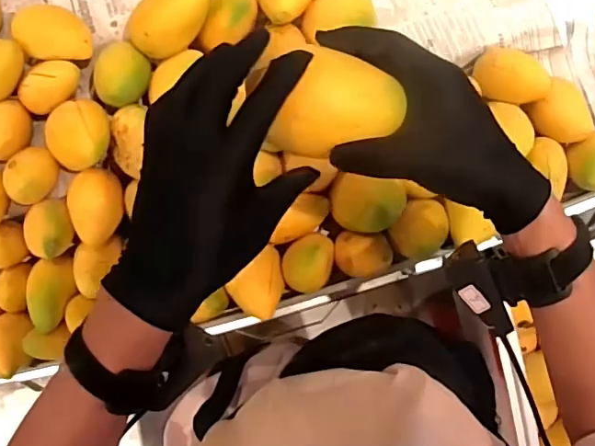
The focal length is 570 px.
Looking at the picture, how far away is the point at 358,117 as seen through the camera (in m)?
0.343

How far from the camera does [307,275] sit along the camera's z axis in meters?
0.566

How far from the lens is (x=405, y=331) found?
56.3 centimetres

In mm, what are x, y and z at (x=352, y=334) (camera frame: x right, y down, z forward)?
(61, 118, 600)

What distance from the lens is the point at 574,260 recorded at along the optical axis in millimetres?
354

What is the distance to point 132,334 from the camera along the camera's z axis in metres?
0.331

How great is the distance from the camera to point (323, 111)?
33.8 cm

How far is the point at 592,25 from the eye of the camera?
614 millimetres

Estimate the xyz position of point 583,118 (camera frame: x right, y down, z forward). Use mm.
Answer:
(322, -110, 570)

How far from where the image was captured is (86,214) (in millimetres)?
583

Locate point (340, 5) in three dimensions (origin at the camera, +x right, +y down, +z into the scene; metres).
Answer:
(0.048, -0.216, 0.541)

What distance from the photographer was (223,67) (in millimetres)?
325
